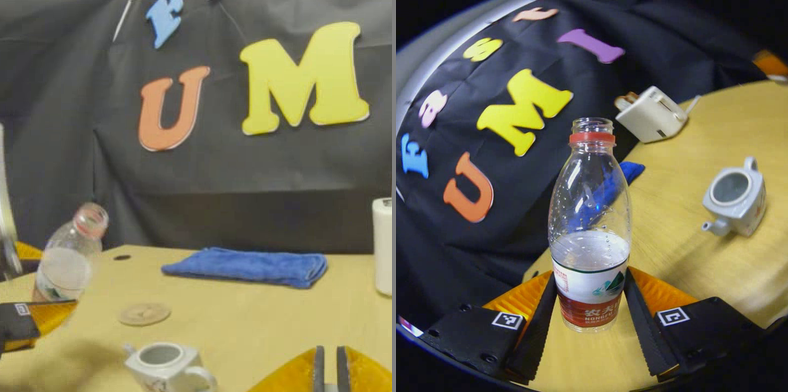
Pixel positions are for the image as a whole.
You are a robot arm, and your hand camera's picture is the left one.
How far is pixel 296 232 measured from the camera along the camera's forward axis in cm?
76.1

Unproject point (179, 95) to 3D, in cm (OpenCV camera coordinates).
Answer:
(-8.2, -38.1, 104.8)

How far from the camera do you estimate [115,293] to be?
2.078ft

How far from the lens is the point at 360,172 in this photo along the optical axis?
0.632 meters

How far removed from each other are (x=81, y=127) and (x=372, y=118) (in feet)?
3.628

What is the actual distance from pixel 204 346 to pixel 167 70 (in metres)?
1.044

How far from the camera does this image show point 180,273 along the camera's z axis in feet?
2.350

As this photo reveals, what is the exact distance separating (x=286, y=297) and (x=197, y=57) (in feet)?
2.972

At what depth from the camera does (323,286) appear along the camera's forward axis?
52.2cm

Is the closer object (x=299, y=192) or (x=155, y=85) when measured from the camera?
(x=299, y=192)

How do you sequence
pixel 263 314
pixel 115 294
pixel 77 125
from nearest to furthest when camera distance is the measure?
pixel 263 314
pixel 115 294
pixel 77 125

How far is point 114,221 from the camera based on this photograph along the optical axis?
4.098 feet

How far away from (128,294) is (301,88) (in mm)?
677

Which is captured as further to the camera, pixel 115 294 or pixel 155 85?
pixel 155 85

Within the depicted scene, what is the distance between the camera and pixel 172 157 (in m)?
1.042

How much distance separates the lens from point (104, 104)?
127.2 centimetres

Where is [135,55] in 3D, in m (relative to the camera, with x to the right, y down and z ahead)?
(-0.318, -0.654, 1.232)
